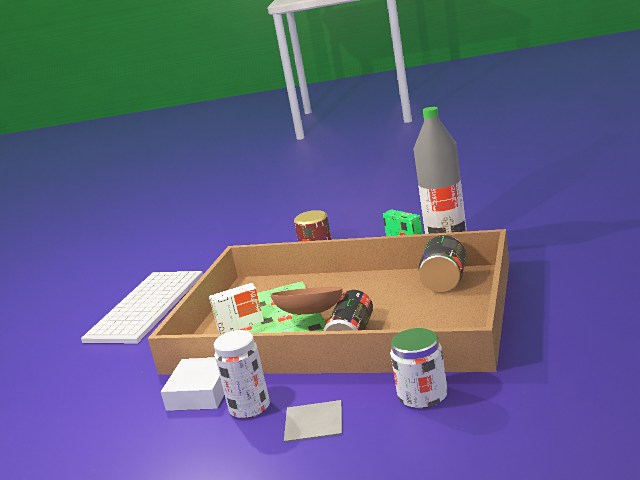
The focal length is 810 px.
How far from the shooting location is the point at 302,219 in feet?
5.742

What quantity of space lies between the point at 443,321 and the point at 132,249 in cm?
96.4

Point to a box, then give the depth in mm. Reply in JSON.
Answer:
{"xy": [193, 386], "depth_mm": 1319}

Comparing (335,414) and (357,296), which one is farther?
(357,296)

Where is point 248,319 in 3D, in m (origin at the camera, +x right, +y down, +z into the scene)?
(-0.136, 0.151, 1.529)

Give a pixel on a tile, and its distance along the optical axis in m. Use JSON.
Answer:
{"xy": [313, 421], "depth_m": 1.229}

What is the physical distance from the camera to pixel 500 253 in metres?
1.496

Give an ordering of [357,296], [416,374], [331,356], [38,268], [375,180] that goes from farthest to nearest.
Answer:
1. [375,180]
2. [38,268]
3. [357,296]
4. [331,356]
5. [416,374]

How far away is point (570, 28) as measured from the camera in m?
3.590

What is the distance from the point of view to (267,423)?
4.106 ft

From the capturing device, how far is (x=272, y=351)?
1.369m

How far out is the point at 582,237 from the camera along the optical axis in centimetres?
167.6

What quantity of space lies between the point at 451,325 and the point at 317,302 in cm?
24.1

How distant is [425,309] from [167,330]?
477mm

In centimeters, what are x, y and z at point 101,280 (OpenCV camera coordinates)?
(-52.2, 9.7, 192.7)

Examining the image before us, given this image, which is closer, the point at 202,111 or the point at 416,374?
the point at 416,374

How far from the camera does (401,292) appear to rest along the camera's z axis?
1.581 m

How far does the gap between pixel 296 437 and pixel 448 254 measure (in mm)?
504

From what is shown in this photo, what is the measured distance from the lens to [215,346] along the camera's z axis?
124.3 centimetres
